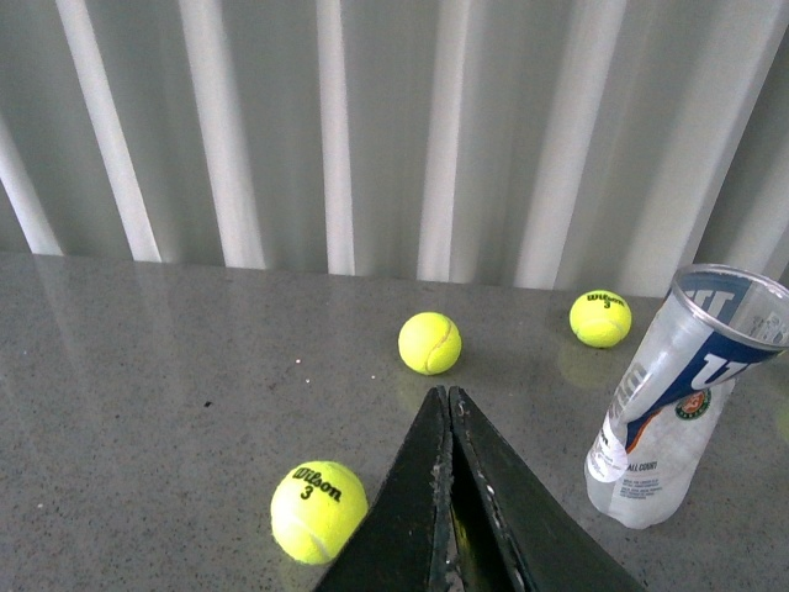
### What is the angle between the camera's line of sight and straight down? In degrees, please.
59 deg

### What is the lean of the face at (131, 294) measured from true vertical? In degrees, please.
90 deg

